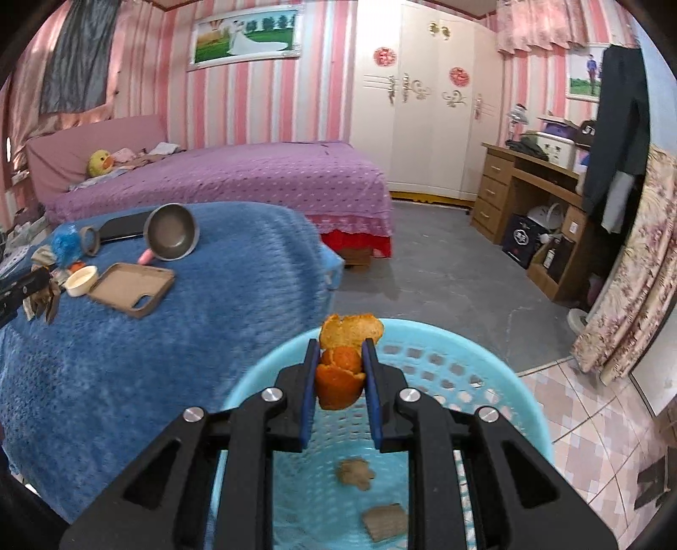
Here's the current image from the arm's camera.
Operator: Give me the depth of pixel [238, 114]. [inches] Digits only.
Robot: 91.8
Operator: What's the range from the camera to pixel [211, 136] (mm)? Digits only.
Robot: 2425
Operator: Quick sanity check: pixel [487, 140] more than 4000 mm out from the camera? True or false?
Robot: False
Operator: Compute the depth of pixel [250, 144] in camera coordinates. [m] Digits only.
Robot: 2.345
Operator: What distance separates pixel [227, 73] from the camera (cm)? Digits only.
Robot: 202.5
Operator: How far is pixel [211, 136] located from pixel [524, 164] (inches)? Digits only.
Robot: 120.8
